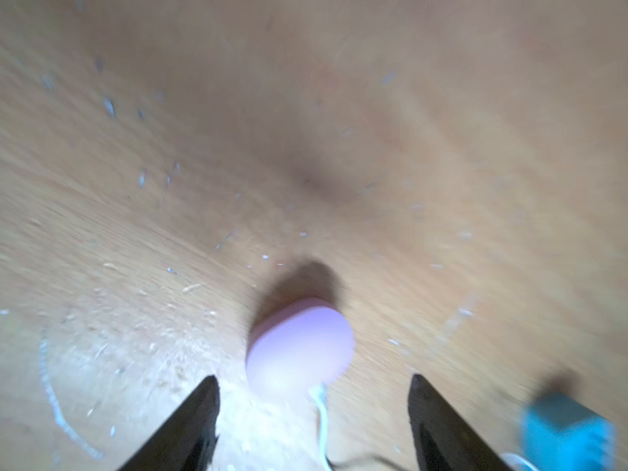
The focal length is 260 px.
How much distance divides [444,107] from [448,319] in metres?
0.141

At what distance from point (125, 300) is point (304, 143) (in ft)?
0.414

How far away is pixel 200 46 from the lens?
0.138m

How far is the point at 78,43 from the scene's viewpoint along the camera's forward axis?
123 mm

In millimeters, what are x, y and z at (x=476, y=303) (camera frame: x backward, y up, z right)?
(-204, -49, 123)

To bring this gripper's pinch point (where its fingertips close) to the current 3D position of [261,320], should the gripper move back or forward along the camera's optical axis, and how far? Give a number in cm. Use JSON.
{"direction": "forward", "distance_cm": 6.2}

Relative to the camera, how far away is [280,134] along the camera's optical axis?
153mm

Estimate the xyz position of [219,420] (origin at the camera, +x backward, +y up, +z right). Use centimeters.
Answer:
(-15.3, -10.2, -5.6)

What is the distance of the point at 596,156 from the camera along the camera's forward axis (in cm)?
23.2

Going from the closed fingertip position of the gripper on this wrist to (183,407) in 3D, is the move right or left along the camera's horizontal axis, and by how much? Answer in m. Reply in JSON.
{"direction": "left", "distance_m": 0.038}

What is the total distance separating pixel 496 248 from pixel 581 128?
0.408 feet

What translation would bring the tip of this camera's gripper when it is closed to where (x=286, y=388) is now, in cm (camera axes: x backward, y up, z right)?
(-4.4, -2.4, -1.2)

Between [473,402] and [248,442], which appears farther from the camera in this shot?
[473,402]

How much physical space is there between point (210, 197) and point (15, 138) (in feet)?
0.284

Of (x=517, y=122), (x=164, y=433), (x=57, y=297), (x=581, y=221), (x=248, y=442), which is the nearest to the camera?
(x=164, y=433)

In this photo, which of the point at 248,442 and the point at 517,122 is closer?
the point at 248,442

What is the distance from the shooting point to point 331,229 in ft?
0.543

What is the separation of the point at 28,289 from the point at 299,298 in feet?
0.441

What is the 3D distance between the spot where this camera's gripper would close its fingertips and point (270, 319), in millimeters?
59

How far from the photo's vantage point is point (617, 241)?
0.249 meters

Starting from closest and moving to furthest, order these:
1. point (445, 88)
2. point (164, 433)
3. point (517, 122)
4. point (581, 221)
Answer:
point (164, 433), point (445, 88), point (517, 122), point (581, 221)

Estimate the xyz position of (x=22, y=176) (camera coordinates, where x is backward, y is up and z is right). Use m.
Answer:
(-0.119, 0.026, -0.135)

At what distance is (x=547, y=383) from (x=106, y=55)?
38.1 centimetres

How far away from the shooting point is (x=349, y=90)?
0.163 metres

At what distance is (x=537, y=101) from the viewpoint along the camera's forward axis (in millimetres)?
208

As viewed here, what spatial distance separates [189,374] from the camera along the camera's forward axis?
5.76 inches

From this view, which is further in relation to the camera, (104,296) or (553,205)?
(553,205)
